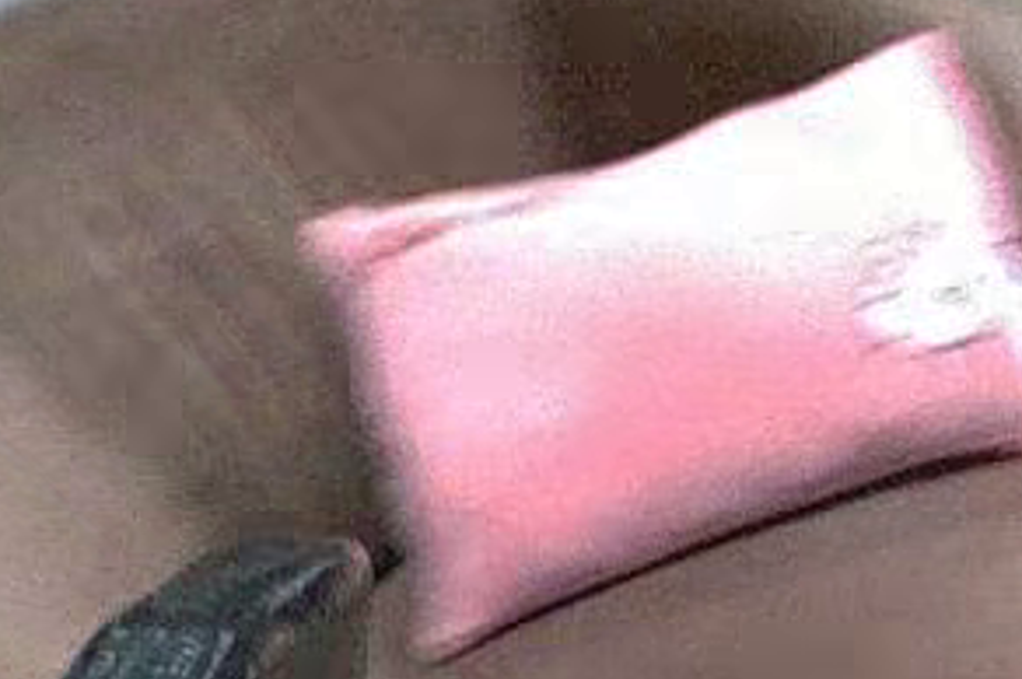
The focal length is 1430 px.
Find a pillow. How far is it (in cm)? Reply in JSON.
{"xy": [635, 358], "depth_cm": 72.7}
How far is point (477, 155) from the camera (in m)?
0.882
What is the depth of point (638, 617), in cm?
72.9
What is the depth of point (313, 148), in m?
0.843
